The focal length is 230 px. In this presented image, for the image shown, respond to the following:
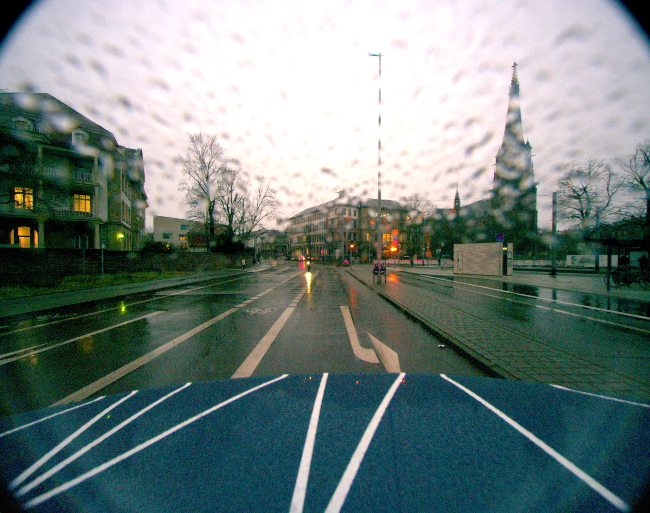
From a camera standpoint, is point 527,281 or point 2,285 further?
point 527,281

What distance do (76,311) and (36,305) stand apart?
5.88 feet

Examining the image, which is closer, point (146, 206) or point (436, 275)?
point (436, 275)

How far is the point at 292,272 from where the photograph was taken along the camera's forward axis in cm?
2541

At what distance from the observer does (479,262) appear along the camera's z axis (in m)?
19.6

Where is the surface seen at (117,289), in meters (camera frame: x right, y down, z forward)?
(-10.95, 1.61, 11.96)

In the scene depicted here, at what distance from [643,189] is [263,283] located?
60535 millimetres

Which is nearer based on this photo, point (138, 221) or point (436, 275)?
point (436, 275)

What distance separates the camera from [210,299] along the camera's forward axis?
968 centimetres

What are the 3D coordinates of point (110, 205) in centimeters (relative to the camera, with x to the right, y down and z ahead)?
(-2908, -726, 3080)

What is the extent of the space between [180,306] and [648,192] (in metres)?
66.0

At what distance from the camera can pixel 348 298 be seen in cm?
929

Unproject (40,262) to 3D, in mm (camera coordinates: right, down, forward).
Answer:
(-23843, 299, 19037)

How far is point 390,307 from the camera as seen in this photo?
7.20 meters

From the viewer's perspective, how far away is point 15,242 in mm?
27202

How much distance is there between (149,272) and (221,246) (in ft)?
39.3

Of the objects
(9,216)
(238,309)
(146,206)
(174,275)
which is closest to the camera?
(238,309)

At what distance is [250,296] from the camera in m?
10.3

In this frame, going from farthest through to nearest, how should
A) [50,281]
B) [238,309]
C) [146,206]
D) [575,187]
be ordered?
1. [146,206]
2. [575,187]
3. [50,281]
4. [238,309]

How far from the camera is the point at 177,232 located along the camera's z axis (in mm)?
78615

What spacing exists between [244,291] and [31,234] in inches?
1562

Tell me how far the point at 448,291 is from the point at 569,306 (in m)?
4.13

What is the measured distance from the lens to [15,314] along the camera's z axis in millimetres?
7074
